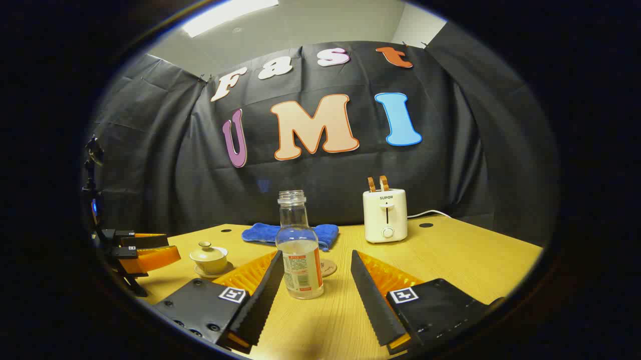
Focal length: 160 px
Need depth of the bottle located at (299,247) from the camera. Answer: I'd say 19.0 cm.
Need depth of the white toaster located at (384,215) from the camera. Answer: I'd say 40.4 cm.
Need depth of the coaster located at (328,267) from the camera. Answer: I'd say 29.7 cm.
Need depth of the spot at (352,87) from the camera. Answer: I'd say 63.1 cm.
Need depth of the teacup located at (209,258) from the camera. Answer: I'd say 22.7 cm.
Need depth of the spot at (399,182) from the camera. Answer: I'd say 60.6 cm.
